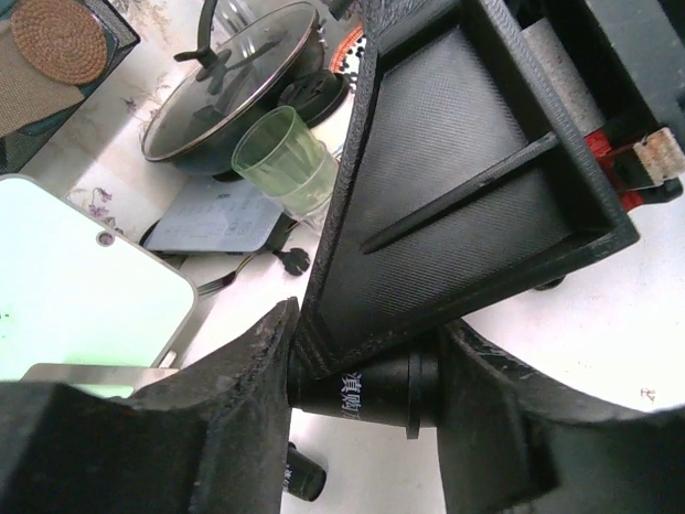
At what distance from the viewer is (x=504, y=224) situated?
94 millimetres

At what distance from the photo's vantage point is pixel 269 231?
48.4 cm

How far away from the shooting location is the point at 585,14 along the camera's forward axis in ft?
0.278

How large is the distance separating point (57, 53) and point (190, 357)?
37.8cm

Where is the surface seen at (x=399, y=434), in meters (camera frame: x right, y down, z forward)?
(0.042, 0.131, 0.317)

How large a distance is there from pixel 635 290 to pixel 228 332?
39.2 centimetres

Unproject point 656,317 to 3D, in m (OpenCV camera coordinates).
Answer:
(0.200, 0.038, 0.272)

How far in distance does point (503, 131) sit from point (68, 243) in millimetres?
470

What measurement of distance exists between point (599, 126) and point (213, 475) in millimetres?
101

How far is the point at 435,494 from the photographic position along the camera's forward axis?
280 millimetres

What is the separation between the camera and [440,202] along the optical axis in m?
0.094

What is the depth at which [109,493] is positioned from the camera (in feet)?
0.128

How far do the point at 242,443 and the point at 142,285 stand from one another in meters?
0.431

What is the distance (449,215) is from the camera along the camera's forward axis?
0.317 ft

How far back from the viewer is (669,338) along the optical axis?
26.2cm

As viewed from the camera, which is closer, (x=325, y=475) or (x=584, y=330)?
(x=584, y=330)

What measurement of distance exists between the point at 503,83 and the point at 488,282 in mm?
42

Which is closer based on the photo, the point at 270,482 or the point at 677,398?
the point at 270,482

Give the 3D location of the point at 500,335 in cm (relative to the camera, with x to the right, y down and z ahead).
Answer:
(11.7, 5.9, 31.9)

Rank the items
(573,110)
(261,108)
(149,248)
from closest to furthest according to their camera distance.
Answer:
(573,110)
(261,108)
(149,248)

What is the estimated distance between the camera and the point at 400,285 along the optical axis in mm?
102

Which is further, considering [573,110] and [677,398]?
[677,398]

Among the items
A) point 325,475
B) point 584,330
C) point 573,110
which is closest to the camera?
point 573,110
